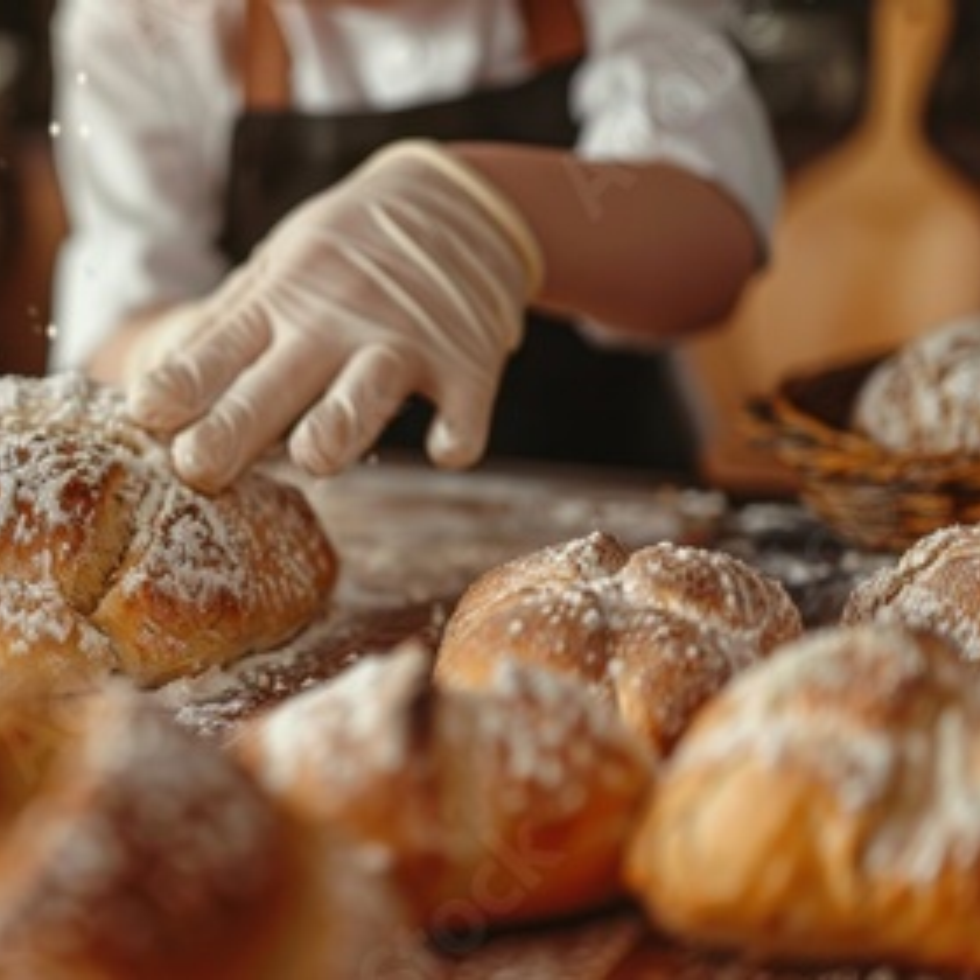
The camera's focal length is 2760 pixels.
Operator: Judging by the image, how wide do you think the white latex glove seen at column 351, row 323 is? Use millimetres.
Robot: The white latex glove seen at column 351, row 323: about 117 mm.
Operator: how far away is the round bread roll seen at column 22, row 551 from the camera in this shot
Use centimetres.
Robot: Around 95.0 cm.
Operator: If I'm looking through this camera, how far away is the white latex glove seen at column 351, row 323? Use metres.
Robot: Roughly 1.078 m.
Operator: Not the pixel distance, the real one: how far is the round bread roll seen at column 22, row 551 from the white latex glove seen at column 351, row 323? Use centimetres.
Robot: roughly 19.4 cm
